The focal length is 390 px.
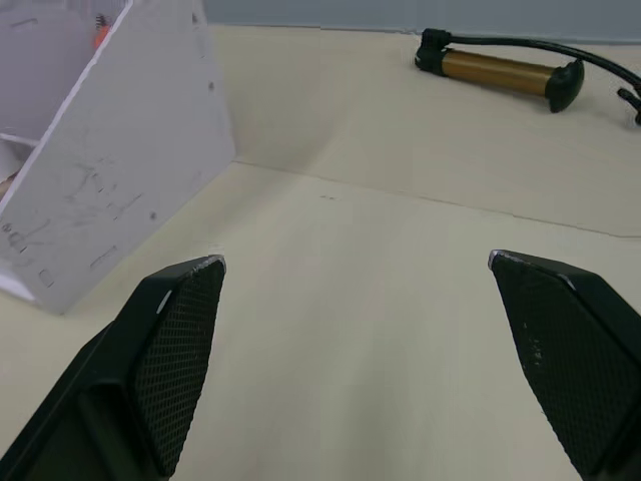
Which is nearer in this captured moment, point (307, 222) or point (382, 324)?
point (382, 324)

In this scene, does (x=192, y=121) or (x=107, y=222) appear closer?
(x=107, y=222)

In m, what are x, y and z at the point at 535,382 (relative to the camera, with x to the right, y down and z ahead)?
(0.046, 0.031, 0.083)

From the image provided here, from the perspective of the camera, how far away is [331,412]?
0.176m

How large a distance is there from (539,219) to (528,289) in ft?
0.669

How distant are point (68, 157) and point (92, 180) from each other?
20 millimetres

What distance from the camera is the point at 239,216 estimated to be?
0.945 feet

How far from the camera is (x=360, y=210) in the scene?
0.930 ft

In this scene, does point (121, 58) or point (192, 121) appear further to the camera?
point (192, 121)

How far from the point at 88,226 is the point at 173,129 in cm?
8.8

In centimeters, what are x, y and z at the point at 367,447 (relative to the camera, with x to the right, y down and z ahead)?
(1.9, 8.8, 16.4)

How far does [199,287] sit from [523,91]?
0.404m

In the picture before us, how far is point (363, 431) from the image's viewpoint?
16.9cm

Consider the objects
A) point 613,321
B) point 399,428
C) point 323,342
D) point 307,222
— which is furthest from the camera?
point 307,222

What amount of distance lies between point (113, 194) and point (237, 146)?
0.483 feet

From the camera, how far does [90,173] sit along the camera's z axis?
22.3cm

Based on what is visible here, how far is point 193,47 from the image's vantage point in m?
0.270

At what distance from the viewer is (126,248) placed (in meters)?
0.262

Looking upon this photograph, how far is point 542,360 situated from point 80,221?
0.238 meters

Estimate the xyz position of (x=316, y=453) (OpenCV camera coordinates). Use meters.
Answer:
(-0.002, 0.090, 0.163)

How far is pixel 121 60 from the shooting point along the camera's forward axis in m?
0.222

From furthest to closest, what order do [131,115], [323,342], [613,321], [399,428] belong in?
1. [131,115]
2. [323,342]
3. [399,428]
4. [613,321]

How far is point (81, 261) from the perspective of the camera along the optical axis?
23.2 cm
